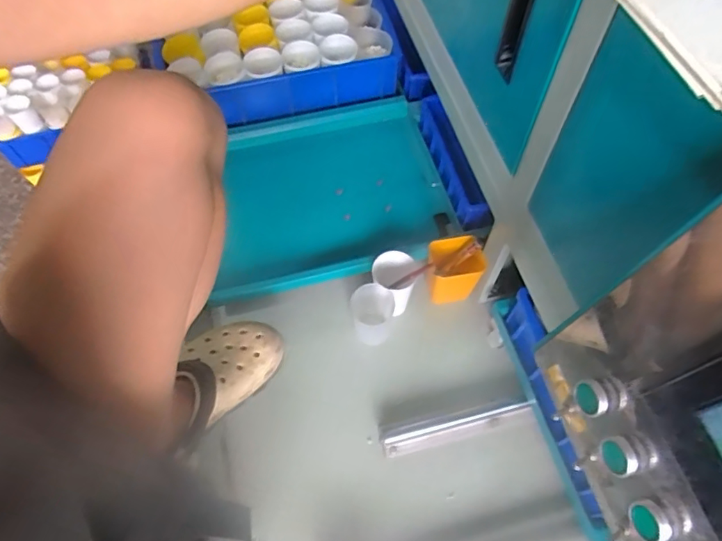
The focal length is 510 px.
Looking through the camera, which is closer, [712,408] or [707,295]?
[712,408]

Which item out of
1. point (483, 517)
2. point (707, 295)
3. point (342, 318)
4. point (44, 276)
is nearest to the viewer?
point (44, 276)

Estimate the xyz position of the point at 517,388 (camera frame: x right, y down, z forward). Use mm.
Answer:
(226, 170, 740)

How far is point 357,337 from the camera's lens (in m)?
0.771

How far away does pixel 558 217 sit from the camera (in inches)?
21.48

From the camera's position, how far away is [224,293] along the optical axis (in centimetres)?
73.2

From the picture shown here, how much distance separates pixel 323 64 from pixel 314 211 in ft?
0.811

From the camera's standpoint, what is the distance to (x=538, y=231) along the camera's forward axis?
573 millimetres

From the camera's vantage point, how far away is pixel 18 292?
0.363 m

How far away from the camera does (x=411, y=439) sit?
0.686 m

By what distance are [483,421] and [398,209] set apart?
1.135ft

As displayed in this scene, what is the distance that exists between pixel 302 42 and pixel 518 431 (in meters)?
0.699

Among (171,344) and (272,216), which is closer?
(171,344)

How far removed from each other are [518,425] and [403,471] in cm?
17.2

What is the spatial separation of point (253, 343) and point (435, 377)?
0.904 ft

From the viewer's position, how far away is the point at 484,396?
2.428ft

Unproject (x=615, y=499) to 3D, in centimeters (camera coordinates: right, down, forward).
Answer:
(19.4, 17.5, 39.2)

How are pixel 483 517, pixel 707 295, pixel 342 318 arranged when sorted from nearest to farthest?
pixel 707 295
pixel 483 517
pixel 342 318

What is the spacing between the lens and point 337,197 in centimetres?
80.8

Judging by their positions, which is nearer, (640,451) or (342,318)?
(640,451)

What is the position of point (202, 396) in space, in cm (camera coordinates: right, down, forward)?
(-18.4, 14.6, 59.5)

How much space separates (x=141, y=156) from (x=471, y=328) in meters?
0.561

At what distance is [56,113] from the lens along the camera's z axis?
4.219 ft
